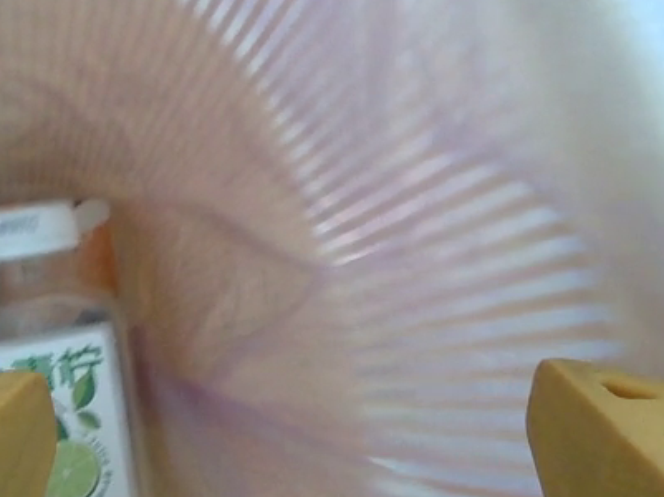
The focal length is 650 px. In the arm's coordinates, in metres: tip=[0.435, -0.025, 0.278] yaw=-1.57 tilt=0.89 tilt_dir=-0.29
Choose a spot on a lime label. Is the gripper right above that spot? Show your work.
Lime label: pixel (80, 468)
Spot straight below the gripper: (132, 407)
Error right in the image ~ -0.016 m
Error up in the image ~ -0.021 m
Image right, in the arm's axes = (cos(yaw), sin(yaw)) = (cos(-1.57), sin(-1.57)) = (0.001, -1.000)
Image up, in the arm's axes = (-sin(yaw), cos(yaw)) = (1.000, 0.001)
Move = error right * image right + error up * image up = -0.016 * (0.001, -1.000) + (-0.021) * (1.000, 0.001) = (-0.021, 0.016) m
Goal = tip + move = (0.435, -0.025) + (-0.021, 0.016) = (0.414, -0.009) m
Length of the move = sqrt((-0.021)**2 + 0.016**2) = 0.026 m
Lined up (within 0.02 m)? 0.026 >= 0.02, so no
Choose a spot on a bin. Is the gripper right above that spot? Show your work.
Bin: pixel (419, 178)
Spot straight below the gripper: (132, 407)
Error right in the image ~ 0.046 m
Error up in the image ~ 0.050 m
Image right, in the arm's axes = (cos(yaw), sin(yaw)) = (cos(-1.57), sin(-1.57)) = (0.001, -1.000)
Image up, in the arm's axes = (-sin(yaw), cos(yaw)) = (1.000, 0.001)
Move = error right * image right + error up * image up = 0.046 * (0.001, -1.000) + 0.050 * (1.000, 0.001) = (0.050, -0.046) m
Goal = tip + move = (0.435, -0.025) + (0.050, -0.046) = (0.485, -0.071) m
Length of the move = sqrt(0.050**2 + (-0.046)**2) = 0.068 m
Lined up (within 0.02 m)? 0.068 >= 0.02, so no
